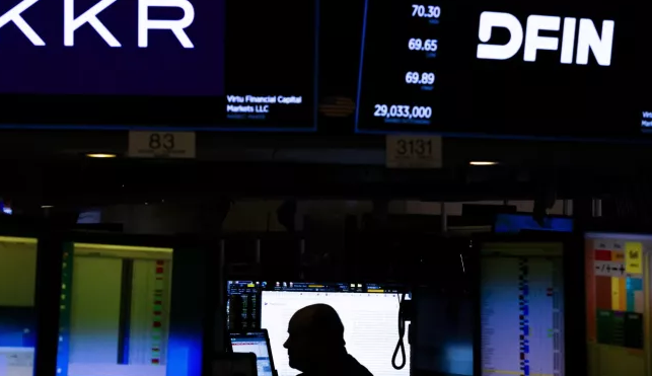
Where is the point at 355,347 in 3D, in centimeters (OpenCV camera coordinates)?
(19, 101, 698)

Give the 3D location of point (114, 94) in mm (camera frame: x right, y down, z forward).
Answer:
(-724, -319, 3764)

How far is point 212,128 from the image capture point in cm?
380

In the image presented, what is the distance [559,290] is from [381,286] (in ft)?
10.1

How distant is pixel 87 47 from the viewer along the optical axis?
12.3 feet

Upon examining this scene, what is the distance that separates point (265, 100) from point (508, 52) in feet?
2.96

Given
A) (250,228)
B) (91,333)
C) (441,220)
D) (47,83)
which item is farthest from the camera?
(250,228)

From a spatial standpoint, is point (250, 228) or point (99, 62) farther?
point (250, 228)

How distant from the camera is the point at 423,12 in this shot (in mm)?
3886

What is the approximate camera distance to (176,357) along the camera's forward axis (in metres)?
3.09

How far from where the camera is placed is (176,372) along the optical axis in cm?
308

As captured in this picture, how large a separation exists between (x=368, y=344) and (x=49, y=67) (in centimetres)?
372

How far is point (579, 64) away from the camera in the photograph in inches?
158

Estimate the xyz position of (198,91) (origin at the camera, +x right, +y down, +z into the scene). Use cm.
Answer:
(-44, -33, 379)

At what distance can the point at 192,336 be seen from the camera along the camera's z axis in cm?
311

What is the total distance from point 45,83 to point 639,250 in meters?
2.07

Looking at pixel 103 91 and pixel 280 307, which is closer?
pixel 103 91

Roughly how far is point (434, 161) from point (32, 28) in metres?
1.46

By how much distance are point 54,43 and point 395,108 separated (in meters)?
1.20

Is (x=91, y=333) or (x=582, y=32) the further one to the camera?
(x=582, y=32)

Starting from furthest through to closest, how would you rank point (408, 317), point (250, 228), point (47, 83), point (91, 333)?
point (250, 228)
point (408, 317)
point (47, 83)
point (91, 333)

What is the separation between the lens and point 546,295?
12.8 feet

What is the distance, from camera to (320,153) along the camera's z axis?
447 centimetres
